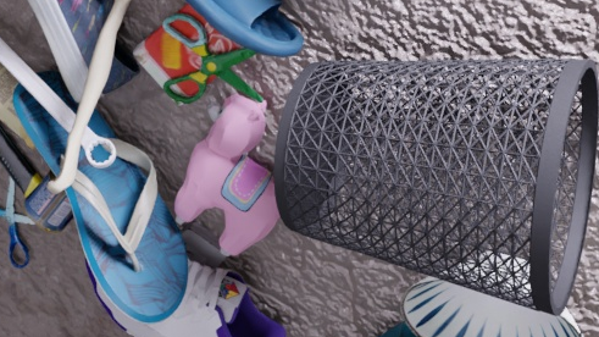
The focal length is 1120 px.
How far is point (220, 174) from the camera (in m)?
1.119
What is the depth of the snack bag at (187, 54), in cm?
112.7
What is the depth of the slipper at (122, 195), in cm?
115.7
